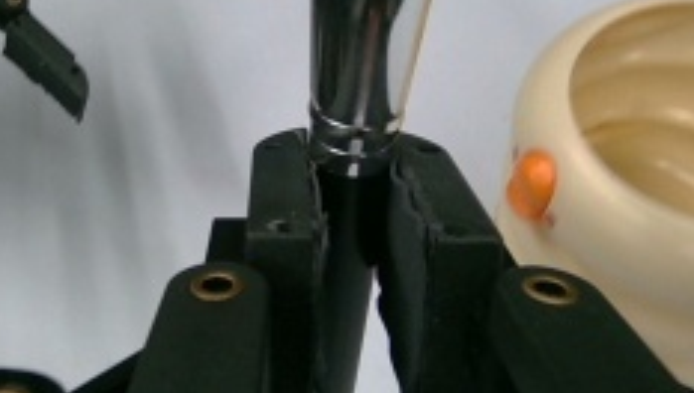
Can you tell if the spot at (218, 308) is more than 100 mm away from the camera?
No.
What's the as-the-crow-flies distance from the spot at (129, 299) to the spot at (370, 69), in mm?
224 mm.
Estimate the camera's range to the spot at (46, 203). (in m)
0.301 m.
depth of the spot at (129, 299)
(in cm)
27.4 cm.
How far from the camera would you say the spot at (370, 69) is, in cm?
8.1 cm.
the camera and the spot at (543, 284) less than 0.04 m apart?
No.
